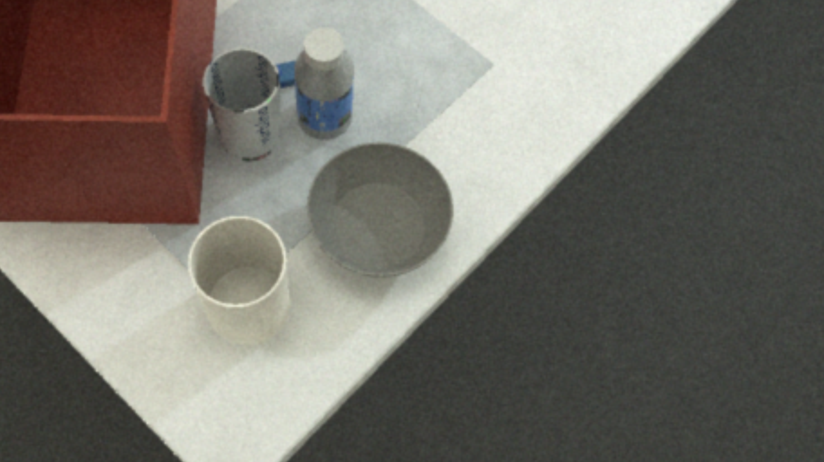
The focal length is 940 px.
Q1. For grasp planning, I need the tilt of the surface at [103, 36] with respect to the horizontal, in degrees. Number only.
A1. 0

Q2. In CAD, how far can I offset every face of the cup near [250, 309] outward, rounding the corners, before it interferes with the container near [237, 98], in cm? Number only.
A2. 8.9

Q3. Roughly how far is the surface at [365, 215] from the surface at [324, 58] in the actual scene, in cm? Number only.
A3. 13.4

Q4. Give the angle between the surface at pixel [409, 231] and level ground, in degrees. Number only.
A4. 0

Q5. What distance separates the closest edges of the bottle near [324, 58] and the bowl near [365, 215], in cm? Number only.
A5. 3.3

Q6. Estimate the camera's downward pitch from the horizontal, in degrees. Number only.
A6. 67

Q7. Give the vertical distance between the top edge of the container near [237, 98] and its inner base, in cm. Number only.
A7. 8.1

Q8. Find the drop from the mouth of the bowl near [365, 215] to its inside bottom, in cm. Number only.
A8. 3.6

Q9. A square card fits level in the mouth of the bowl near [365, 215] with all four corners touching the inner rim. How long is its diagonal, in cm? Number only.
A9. 10.9

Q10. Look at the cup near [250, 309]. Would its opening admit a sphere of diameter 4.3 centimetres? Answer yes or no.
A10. Yes

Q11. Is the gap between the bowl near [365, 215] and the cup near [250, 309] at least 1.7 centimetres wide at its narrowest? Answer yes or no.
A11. Yes

